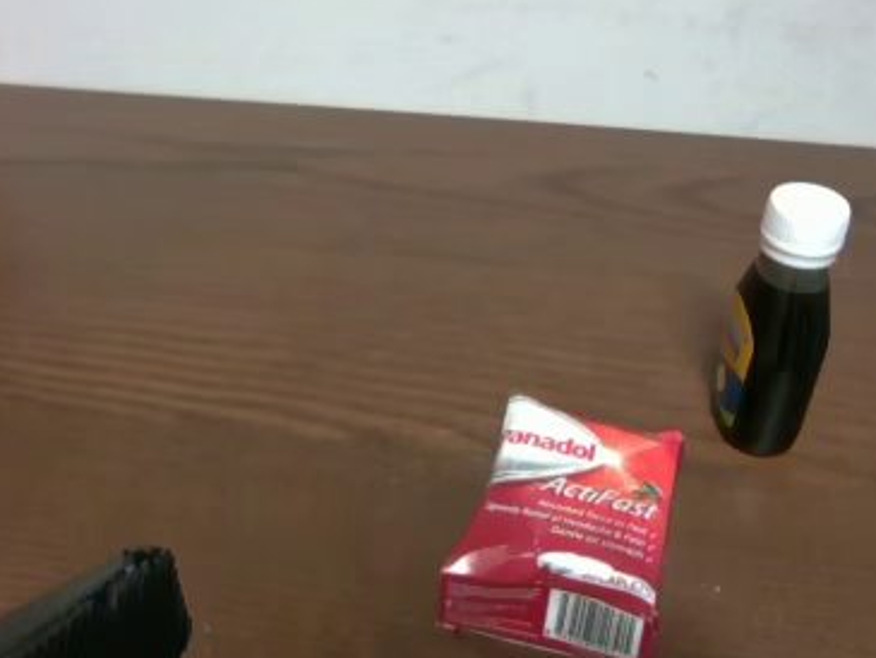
<question>Which one is closer up, the bottle or the red Panadol packet? Answer in a sentence.</question>
<answer>In this photo, of the bottle and the red Panadol packet, the one closer to the camera is the red Panadol packet.</answer>
<question>How wide should I open the fingers to get around the red Panadol packet, in mm? Answer in a sentence.</question>
<answer>To grasp the red Panadol packet, the gripper must open about 61 millimeters.</answer>
<question>What's the actual width across the bottle, in mm? Answer in a sentence.</question>
<answer>To grasp the bottle, the gripper must open about 36 millimeters.</answer>
